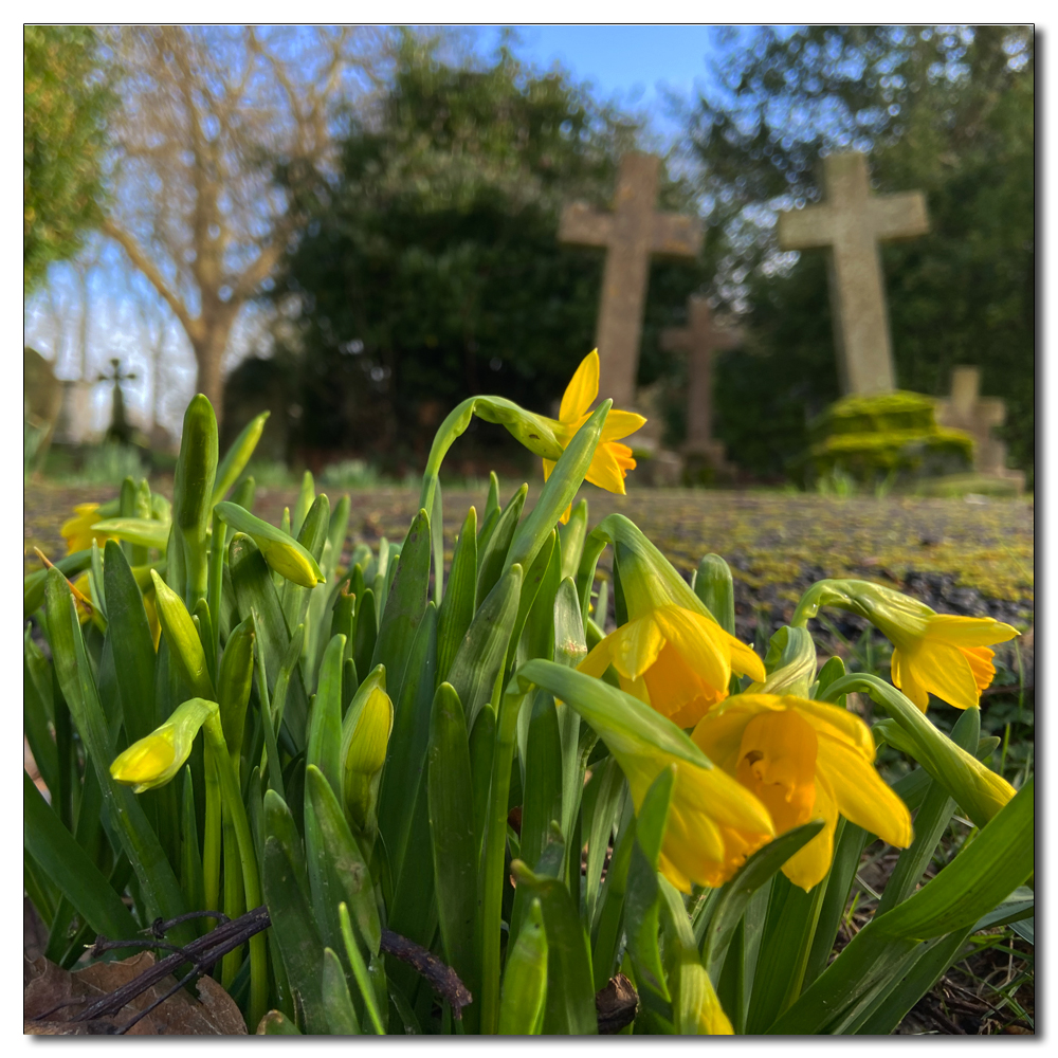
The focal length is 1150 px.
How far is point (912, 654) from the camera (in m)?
1.668
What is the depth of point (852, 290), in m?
5.452
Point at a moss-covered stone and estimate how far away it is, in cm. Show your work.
Location: (886, 440)
Opposite edges: (809, 438), (972, 442)
Span in the image = √((972 - 809)² + (442 - 438)²) = 163 px
True span ≈ 70.9 cm
Distance = focal length · true span / span in the image = 1150 · 70.9 / 163 = 500.2 cm
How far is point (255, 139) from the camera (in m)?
7.423
